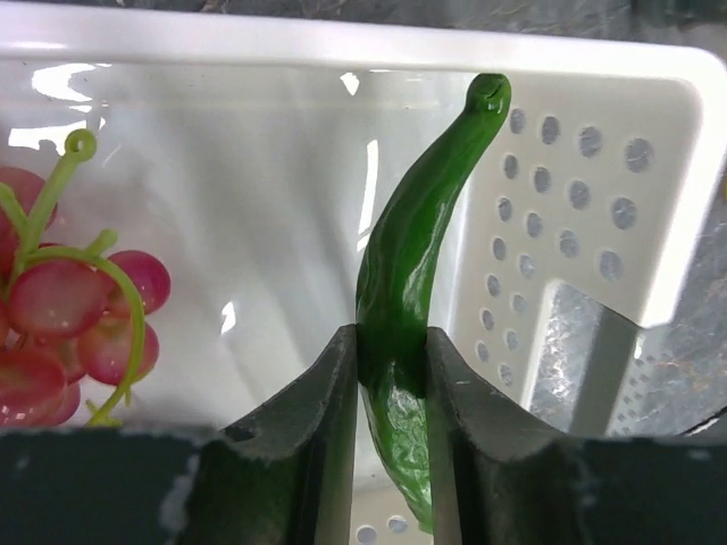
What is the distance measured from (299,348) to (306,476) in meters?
0.143

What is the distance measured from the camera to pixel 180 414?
7.16 inches

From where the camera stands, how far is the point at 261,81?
14.2cm

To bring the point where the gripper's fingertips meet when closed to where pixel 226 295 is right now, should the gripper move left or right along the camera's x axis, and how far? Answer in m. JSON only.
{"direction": "left", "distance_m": 0.055}

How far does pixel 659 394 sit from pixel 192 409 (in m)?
0.269

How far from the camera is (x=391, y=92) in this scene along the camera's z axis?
0.505 feet

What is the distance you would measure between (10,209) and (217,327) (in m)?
0.072

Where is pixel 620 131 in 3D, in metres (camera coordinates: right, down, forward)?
(0.062, -0.034, 0.113)

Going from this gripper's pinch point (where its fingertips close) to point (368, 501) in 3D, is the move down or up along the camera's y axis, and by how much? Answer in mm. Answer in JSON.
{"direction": "down", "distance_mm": 86}

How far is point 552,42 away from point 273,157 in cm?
9.4

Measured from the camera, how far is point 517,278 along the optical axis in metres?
0.160

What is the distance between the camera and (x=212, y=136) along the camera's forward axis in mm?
145

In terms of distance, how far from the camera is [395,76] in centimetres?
15.2

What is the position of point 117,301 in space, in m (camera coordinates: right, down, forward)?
(-0.059, 0.007, 0.122)

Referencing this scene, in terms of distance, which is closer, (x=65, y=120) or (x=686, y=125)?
(x=686, y=125)

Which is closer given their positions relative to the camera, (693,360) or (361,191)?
(361,191)

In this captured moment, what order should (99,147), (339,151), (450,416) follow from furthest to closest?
(339,151) → (99,147) → (450,416)

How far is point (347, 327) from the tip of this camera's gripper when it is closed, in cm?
1.6

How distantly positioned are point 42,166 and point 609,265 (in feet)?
0.499

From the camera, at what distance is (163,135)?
0.141 metres

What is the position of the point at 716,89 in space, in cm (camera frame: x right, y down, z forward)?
(7.1, -3.7, 9.2)

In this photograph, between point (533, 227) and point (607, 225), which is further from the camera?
point (533, 227)

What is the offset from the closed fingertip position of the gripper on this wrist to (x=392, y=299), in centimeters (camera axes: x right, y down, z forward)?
(-0.2, -1.2, -2.2)

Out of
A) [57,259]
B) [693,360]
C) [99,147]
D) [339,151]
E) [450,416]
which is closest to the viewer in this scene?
[450,416]

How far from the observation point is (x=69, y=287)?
0.113m

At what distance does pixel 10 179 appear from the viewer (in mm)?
123

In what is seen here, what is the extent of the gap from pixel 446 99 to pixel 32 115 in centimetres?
11.6
